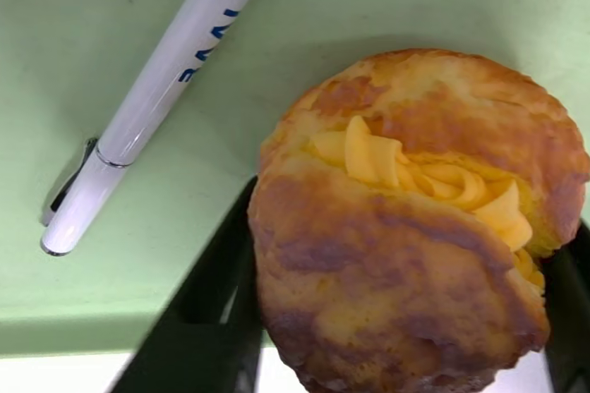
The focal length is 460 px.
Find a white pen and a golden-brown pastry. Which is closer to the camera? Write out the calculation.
White pen: at (173, 80), depth ≈ 9.7 cm
Golden-brown pastry: at (408, 243), depth ≈ 7.5 cm
Compare the depths: 7.5 < 9.7
Answer: golden-brown pastry
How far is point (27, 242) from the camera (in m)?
0.143
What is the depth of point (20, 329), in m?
0.176
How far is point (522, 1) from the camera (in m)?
0.093
